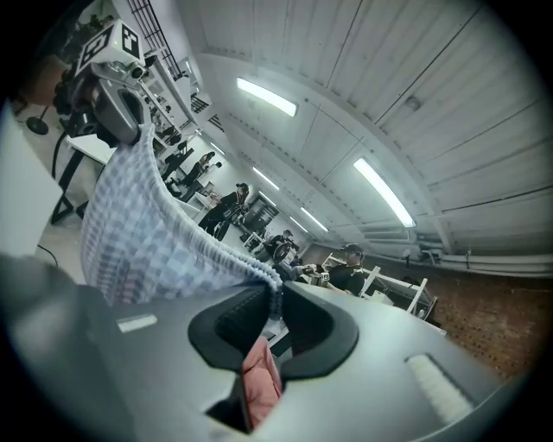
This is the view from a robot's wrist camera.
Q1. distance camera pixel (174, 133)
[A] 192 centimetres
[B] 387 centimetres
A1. [A] 192 centimetres

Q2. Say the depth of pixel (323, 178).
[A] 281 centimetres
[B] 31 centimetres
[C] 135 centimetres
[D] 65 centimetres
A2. [A] 281 centimetres

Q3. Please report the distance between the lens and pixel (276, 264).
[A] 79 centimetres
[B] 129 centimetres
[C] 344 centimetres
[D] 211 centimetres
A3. [B] 129 centimetres

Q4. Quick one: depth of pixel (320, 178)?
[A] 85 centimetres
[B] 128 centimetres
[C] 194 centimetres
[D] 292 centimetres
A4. [D] 292 centimetres

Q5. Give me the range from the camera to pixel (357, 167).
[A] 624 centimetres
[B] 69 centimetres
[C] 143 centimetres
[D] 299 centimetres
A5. [C] 143 centimetres

